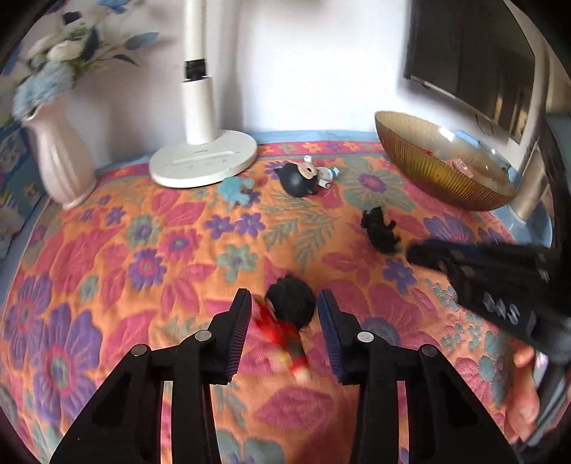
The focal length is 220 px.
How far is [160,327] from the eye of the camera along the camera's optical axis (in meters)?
0.13

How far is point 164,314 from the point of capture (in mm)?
134

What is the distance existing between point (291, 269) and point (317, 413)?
0.11 metres

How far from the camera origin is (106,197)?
221mm

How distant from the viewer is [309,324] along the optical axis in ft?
0.45

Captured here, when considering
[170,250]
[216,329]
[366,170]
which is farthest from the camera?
[366,170]

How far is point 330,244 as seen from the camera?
189 mm

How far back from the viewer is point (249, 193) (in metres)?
0.23

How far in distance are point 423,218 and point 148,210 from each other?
1.030 ft

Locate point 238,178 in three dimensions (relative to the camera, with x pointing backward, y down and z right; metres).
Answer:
(-0.220, -0.063, -0.046)

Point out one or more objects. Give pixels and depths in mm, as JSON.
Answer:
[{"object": "red outfit", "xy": [291, 307], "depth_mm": 129}]

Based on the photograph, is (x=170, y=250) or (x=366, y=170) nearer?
(x=170, y=250)

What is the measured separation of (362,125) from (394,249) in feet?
1.24

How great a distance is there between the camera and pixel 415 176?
9.23 inches

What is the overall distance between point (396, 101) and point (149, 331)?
0.61 m

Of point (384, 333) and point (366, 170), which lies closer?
point (384, 333)

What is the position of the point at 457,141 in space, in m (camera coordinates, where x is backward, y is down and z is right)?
(-0.312, -0.201, 0.360)

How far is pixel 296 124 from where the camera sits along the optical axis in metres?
0.41
